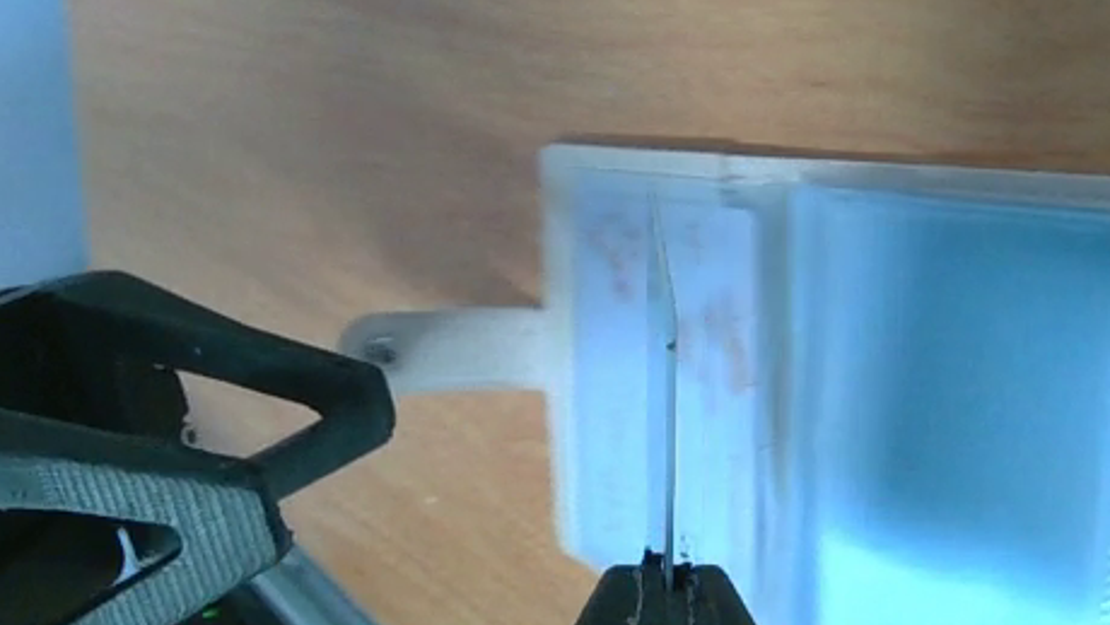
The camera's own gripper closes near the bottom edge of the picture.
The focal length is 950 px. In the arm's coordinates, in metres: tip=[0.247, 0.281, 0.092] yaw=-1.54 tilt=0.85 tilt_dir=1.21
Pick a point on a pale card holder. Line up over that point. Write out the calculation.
Pale card holder: pixel (990, 418)
Going straight down, the gripper lands at: (1013, 446)
Offset right in the image ≈ -0.004 m
Offset up in the image ≈ 0.003 m
Image right, in the arm's axes = (cos(yaw), sin(yaw)) = (cos(-1.54), sin(-1.54)) = (0.031, -1.000)
Image up, in the arm's axes = (-sin(yaw), cos(yaw)) = (1.000, 0.031)
Move = offset right × image right + offset up × image up = -0.004 × (0.031, -1.000) + 0.003 × (1.000, 0.031) = (0.003, 0.004) m
Goal = tip + move = (0.247, 0.281) + (0.003, 0.004) = (0.250, 0.285) m
Distance to move = √(0.003² + 0.004²) = 0.005 m
Lined up before moving (within 0.02 m)? 0.005 < 0.02, so yes
